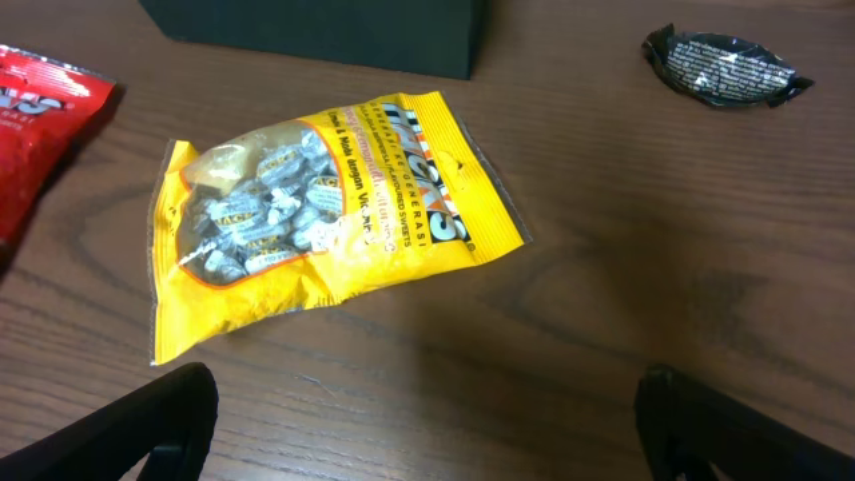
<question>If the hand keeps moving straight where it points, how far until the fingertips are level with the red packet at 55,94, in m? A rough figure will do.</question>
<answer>0.18 m.</answer>
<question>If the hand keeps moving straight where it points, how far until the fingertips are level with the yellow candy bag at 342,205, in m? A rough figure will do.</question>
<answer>0.11 m.</answer>
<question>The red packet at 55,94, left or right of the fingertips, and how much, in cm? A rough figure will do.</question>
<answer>21 cm left, roughly.</answer>
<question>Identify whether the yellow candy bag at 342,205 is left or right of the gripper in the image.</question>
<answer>left</answer>
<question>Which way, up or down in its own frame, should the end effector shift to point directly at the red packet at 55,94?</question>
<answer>Move the gripper up.</answer>
